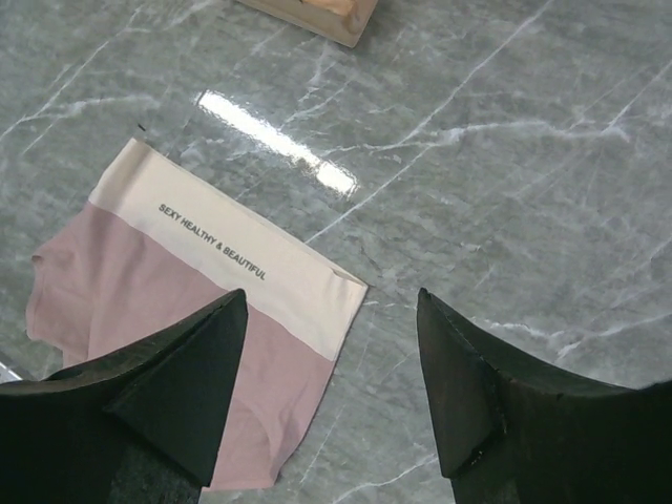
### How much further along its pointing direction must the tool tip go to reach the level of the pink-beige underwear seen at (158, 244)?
7.3 inches from the fingertips.

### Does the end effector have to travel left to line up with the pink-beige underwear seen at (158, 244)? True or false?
True.

